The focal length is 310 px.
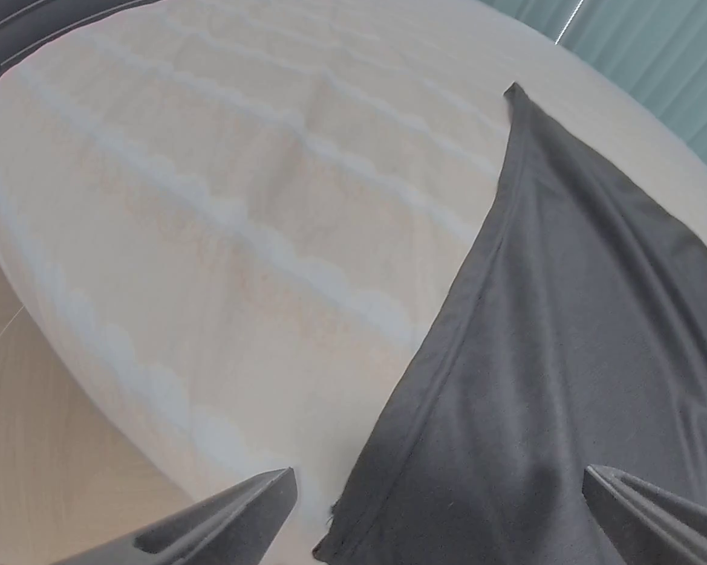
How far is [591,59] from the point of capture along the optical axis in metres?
0.984

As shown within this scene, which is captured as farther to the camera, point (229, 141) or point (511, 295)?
point (229, 141)

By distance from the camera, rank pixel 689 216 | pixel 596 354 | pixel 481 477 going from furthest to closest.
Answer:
pixel 689 216, pixel 596 354, pixel 481 477

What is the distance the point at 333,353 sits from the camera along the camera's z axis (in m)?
0.120

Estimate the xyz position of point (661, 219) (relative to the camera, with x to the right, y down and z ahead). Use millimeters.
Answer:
(313, -79, 227)

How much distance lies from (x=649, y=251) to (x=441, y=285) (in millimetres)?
209

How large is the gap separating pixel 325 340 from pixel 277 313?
0.022 m

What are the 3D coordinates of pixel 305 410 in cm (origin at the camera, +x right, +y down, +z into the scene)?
(-1.8, 4.5, 10.8)

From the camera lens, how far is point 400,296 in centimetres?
13.8

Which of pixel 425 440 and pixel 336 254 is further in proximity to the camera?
pixel 336 254

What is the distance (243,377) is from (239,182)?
0.099m

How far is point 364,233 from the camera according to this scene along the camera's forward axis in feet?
0.508

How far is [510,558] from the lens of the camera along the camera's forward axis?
3.09 inches

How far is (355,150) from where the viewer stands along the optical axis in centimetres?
19.0

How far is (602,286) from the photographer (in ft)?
0.503

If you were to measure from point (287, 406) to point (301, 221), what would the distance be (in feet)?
0.278

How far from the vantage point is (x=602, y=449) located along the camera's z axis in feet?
0.325

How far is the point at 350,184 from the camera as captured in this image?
17.3cm

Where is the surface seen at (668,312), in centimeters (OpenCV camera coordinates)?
(22.8, 1.6, 15.5)

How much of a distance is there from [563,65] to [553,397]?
2.789 feet

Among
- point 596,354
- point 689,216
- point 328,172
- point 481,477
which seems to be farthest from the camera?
point 689,216
